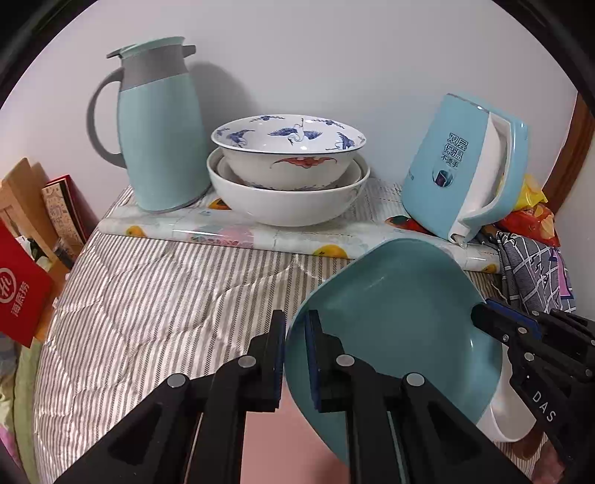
Where along the depth axis is pixel (182,165), counting from the camera, in inches? Round it. Return JSON.
=> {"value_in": 10}
Range to pixel (377,197), in inches? Round it. Return JSON.
=> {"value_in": 13}
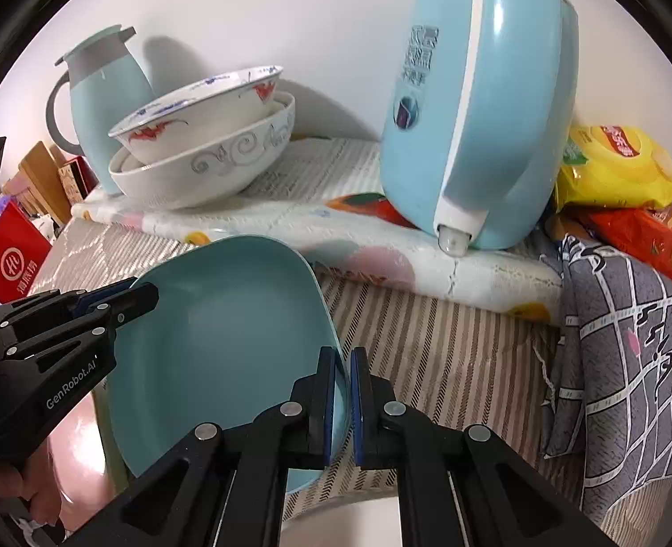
Where along the depth axis is pixel (464,219), counting from the camera, in inches? Round it. Return JSON.
=> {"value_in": 6}
Range to pixel (149,333), in inches? Round it. Return JSON.
=> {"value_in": 6}
